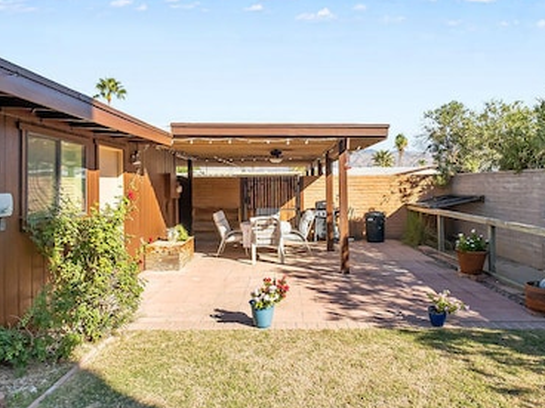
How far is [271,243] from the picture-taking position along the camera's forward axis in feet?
29.7

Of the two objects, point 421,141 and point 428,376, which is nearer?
point 428,376

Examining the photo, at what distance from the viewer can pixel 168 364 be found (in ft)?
12.9

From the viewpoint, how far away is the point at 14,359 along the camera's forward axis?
3.69 meters

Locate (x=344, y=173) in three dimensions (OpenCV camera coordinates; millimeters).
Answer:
(1155, -499, 7481)

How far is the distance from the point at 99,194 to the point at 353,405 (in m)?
4.66

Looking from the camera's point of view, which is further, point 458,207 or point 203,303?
point 458,207

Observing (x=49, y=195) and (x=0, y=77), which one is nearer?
(x=0, y=77)

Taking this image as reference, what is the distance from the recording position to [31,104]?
13.1 feet

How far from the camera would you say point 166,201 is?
9939 millimetres

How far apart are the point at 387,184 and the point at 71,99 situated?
942cm

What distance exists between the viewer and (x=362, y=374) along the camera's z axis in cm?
367

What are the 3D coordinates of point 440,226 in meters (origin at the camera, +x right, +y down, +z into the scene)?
(3.37, 0.45, 9.37)

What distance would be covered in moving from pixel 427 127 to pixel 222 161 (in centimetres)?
790

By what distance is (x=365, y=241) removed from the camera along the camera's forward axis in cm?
1187

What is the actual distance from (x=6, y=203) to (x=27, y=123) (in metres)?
0.89

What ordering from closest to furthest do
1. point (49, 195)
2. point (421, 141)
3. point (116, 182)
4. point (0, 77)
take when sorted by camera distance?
point (0, 77), point (49, 195), point (116, 182), point (421, 141)

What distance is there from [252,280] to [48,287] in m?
3.55

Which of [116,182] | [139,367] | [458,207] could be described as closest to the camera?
[139,367]

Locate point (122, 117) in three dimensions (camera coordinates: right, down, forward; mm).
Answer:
(-1796, -1040, 5491)

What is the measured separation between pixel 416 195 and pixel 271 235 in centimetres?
517

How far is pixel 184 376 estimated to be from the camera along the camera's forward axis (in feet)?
12.1

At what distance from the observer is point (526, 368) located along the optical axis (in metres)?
3.76
